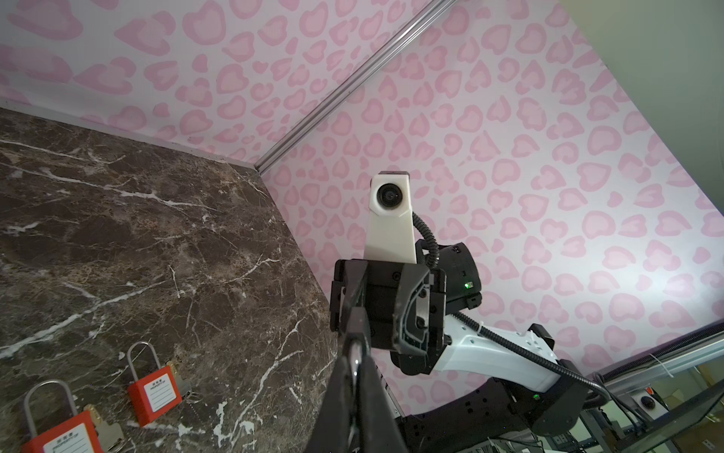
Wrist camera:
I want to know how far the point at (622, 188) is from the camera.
Around 64 cm
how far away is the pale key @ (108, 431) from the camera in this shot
Around 26 cm
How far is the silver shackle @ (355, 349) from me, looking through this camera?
Around 10 cm
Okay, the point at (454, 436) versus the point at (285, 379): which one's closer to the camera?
The point at (454, 436)
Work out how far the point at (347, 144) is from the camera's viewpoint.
Around 82 cm
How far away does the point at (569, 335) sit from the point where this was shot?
Around 68 cm
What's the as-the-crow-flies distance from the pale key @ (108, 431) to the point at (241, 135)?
Around 64 cm
